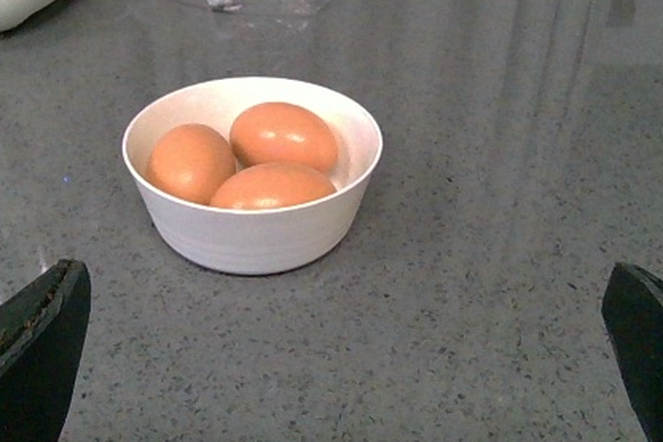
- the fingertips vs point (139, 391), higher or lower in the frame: Higher
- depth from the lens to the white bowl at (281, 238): 261mm
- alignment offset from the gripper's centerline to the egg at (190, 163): Left by 51mm; down by 84mm
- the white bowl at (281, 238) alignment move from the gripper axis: Left by 10mm; down by 97mm
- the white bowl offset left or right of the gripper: Left by 10mm
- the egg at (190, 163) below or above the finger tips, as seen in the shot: Above
